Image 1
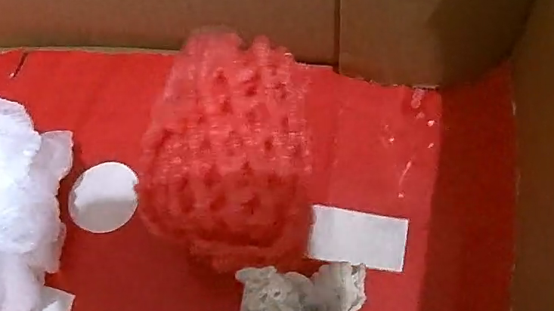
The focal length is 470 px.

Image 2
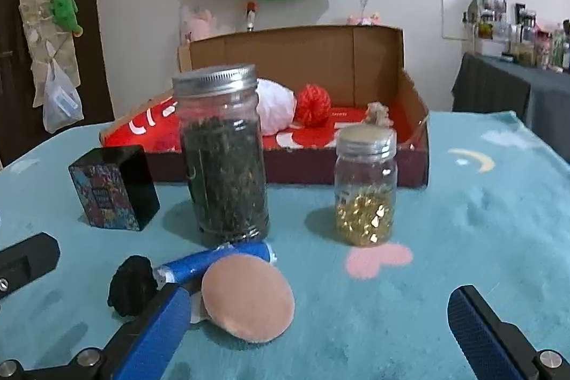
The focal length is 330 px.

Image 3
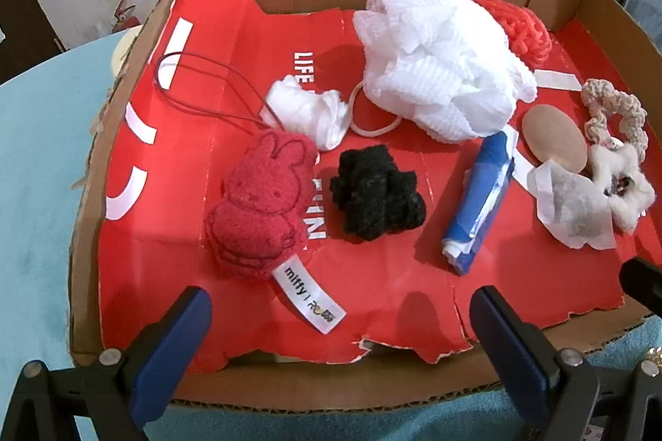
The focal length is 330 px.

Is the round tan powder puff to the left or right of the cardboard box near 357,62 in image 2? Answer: left
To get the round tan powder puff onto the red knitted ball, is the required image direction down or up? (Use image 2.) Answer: up
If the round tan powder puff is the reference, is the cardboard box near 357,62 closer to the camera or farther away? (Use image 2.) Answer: farther
